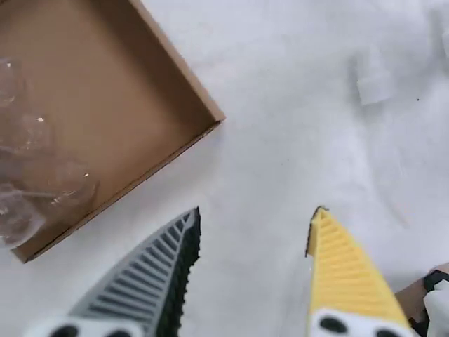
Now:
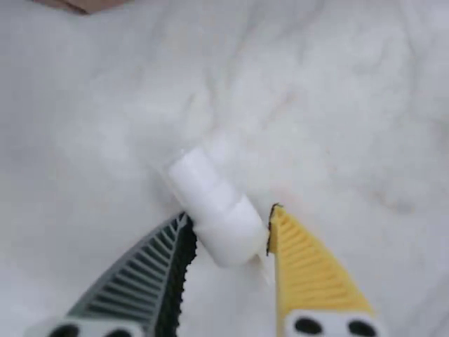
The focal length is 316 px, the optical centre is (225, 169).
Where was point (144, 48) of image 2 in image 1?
[88, 249]
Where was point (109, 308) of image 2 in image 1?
on the gripper
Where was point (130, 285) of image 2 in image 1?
on the gripper
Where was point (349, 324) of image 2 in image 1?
on the gripper
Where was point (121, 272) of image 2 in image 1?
on the gripper
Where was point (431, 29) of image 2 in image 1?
[220, 194]
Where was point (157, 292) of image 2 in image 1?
on the gripper
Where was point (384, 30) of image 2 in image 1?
[197, 203]
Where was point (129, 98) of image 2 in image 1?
[88, 274]
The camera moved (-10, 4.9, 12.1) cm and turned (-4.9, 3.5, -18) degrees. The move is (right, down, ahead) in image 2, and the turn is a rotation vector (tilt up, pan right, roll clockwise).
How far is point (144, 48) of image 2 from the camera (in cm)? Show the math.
Same point in image 1: (88, 249)
Lens distortion: small
Without the rotation = (88, 249) rotated by (4.9, -3.5, 18) degrees = (52, 173)
Parallax in y = 173 - 48 = 125 px
Pixels from centre = 173 - 169 = 4 px
Depth = (focal length × move down - pixels from centre × move ahead) / parallax = (316 × 4.9 - 4 × 12.1) / 125 = (1548.4 - 48.4) / 125 = 1500 / 125 = 12.0 cm
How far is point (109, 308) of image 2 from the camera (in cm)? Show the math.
Same point in image 1: it moves with the camera, so can't triangulate
Estimated depth ≈ 8.0 cm
